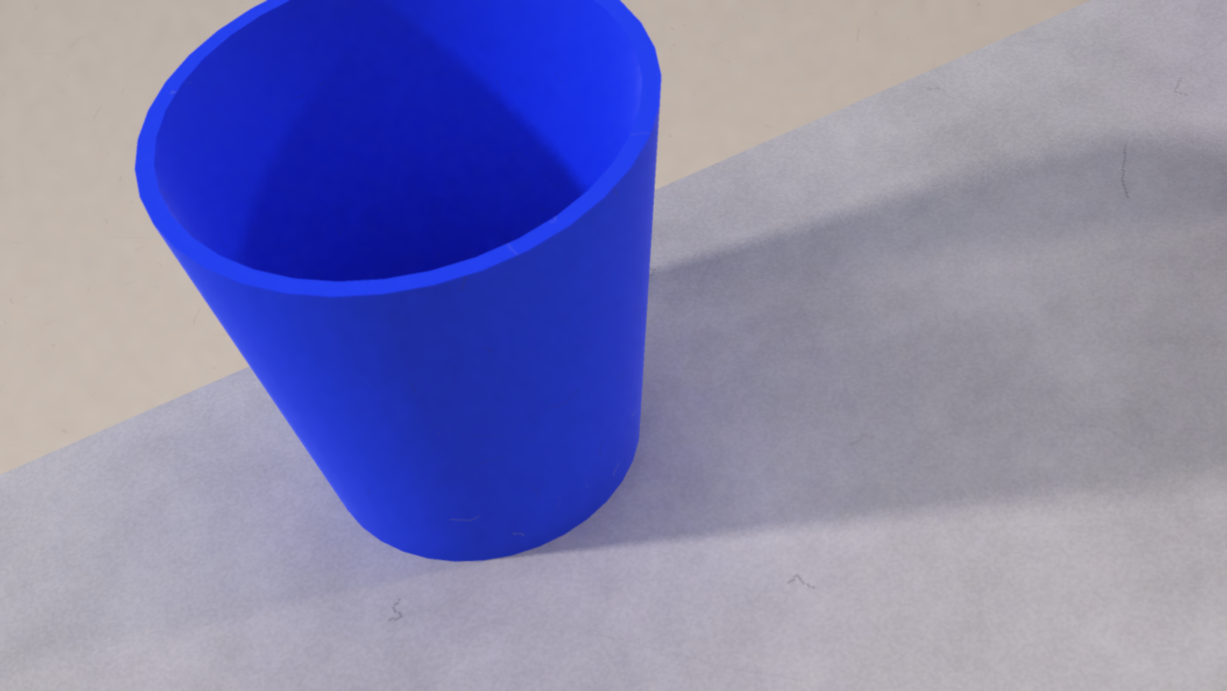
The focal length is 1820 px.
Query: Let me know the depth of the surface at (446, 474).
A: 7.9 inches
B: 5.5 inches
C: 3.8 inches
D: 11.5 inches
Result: D
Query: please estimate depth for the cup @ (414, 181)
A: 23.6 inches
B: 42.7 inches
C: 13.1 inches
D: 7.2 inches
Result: C
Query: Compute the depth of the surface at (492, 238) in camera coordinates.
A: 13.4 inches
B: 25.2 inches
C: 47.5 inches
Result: A
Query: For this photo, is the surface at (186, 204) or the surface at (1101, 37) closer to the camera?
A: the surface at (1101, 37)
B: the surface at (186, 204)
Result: B
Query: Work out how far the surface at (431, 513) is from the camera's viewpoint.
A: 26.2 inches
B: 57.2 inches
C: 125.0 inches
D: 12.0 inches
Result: D
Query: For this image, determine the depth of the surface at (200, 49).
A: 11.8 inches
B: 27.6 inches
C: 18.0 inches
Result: A
